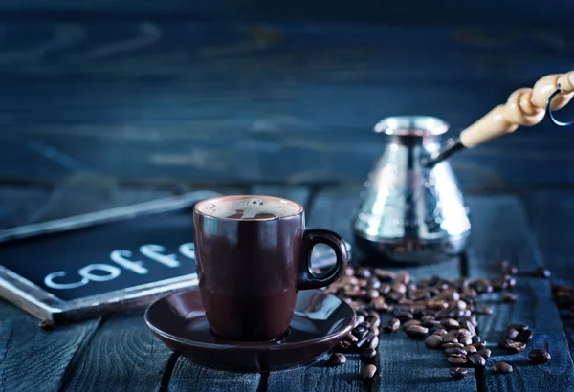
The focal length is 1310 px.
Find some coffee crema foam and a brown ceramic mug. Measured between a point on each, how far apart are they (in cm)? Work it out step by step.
Coffee crema foam: pixel (250, 207), depth ≈ 77.0 cm
Brown ceramic mug: pixel (256, 264), depth ≈ 73.5 cm
Gap in the image plane ≈ 3.2 cm
Depth gap = 77.0 - 73.5 = 3.5 cm
Distance = sqrt(gap in the image plane^2 + depth gap^2) = sqrt(3.2^2 + 3.5^2) = 4.7 cm
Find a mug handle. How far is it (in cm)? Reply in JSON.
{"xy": [306, 258], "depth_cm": 76.0}
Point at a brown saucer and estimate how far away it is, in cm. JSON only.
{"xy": [251, 356], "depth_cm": 71.8}
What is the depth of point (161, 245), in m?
0.99
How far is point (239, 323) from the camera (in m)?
0.75
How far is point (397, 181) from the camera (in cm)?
95.4
